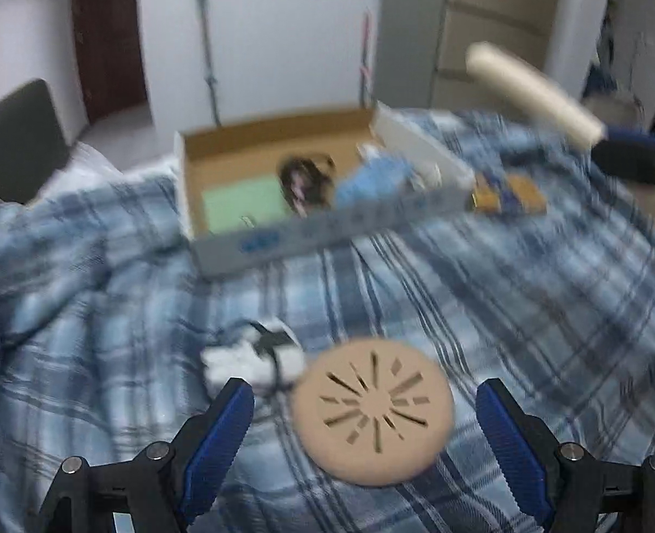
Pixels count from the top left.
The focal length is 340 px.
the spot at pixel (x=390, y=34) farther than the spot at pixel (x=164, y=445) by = 40.4 inches
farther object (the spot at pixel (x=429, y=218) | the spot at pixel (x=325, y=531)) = the spot at pixel (x=429, y=218)
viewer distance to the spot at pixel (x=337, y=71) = 49.8 inches
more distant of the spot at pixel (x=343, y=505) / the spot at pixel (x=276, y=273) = the spot at pixel (x=276, y=273)
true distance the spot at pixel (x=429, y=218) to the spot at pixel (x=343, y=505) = 9.2 inches
